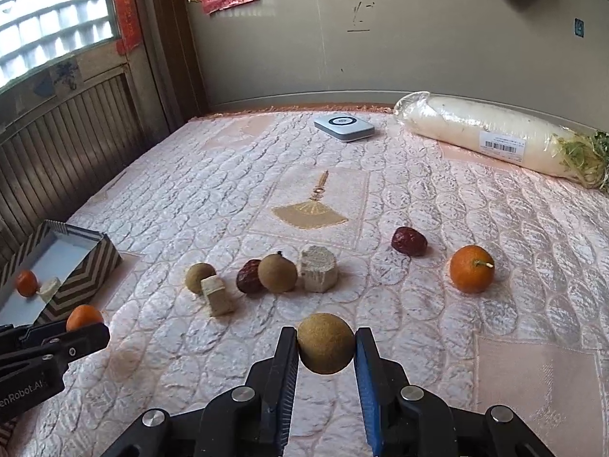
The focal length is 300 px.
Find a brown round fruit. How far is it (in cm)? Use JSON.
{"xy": [324, 336], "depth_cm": 11.0}
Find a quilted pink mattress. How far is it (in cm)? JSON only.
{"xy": [182, 212], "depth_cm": 31.0}
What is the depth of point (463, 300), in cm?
19.0
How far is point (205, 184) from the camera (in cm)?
34.9
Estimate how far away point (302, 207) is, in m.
0.286
